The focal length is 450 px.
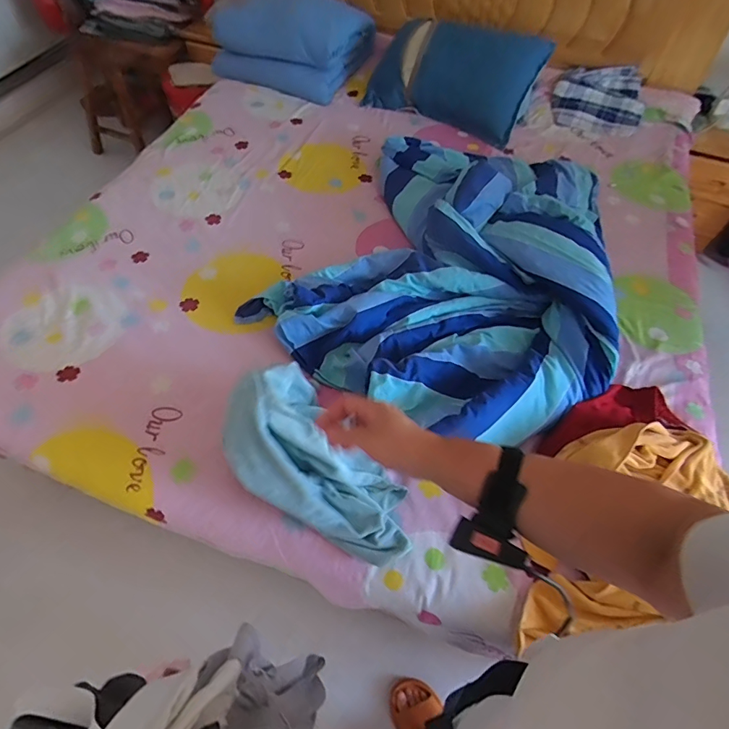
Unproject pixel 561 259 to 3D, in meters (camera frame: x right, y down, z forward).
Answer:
(0.482, -0.256, 1.108)

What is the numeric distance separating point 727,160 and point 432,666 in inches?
86.39

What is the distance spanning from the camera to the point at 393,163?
1.489 metres

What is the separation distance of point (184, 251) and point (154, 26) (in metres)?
1.596

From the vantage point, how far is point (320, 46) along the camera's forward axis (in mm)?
1724

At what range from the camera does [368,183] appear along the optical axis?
1.489 meters

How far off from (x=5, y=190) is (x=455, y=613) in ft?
8.608

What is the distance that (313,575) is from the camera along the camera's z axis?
0.832 m

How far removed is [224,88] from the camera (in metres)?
1.735

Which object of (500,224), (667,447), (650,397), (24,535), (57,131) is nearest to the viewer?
(667,447)

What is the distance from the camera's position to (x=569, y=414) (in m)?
0.963

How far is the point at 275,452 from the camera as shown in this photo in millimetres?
780

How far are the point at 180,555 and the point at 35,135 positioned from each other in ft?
6.760

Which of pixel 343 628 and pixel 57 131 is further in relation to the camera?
pixel 57 131

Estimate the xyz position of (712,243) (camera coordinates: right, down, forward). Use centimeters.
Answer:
(150.8, -52.6, 196.4)

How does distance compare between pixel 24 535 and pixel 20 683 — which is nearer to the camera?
pixel 20 683

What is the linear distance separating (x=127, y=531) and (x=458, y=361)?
3.986 ft

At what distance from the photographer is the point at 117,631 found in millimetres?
1422

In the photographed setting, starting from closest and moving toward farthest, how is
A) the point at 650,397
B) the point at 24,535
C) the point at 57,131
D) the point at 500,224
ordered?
the point at 650,397 < the point at 500,224 < the point at 24,535 < the point at 57,131

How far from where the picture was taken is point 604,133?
1.741 metres

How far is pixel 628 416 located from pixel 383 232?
32.23 inches

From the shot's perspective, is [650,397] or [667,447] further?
[650,397]

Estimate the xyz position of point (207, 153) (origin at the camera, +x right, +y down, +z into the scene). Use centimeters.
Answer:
(-54.1, -72.9, 156.4)
